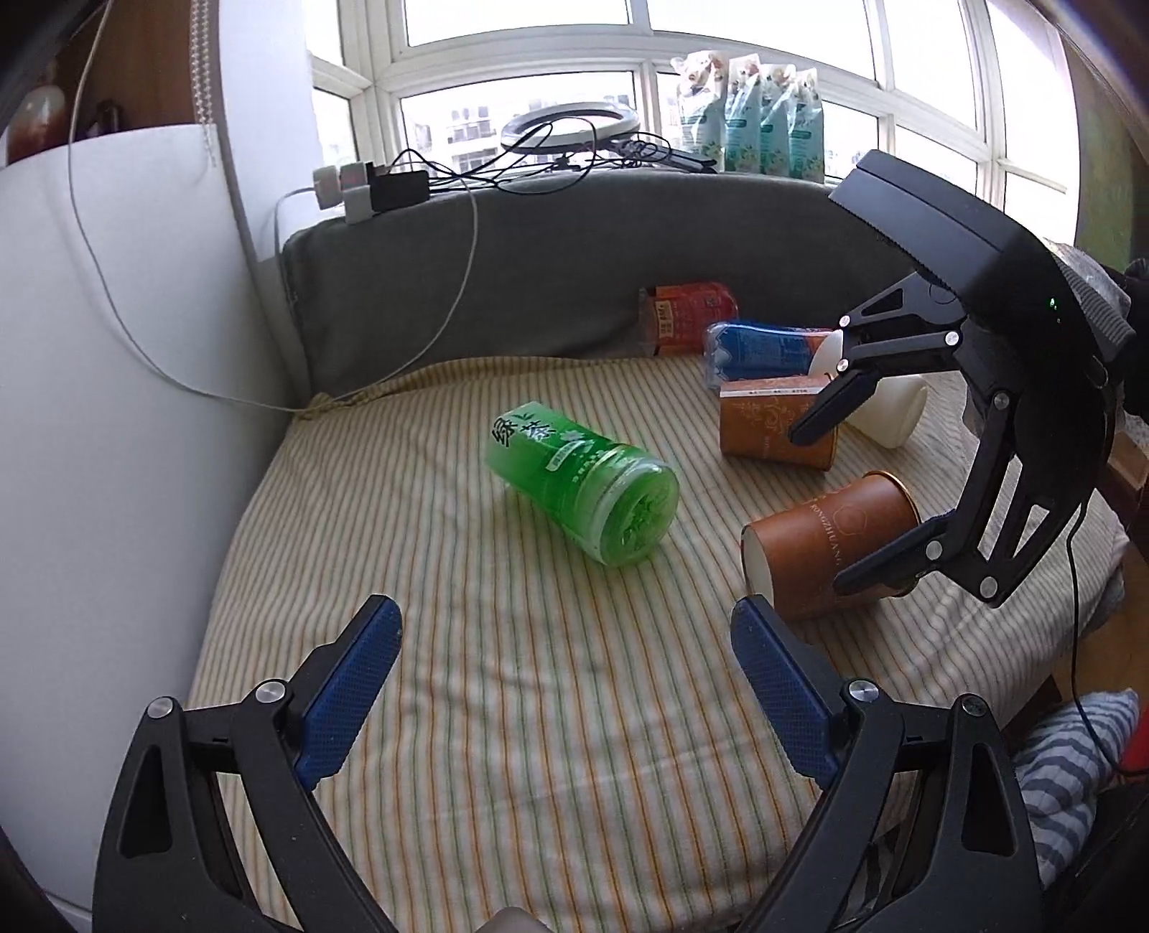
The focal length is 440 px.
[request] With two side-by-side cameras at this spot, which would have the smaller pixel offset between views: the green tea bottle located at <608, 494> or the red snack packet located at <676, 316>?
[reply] the red snack packet
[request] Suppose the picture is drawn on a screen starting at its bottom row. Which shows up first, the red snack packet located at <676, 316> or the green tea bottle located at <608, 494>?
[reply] the green tea bottle
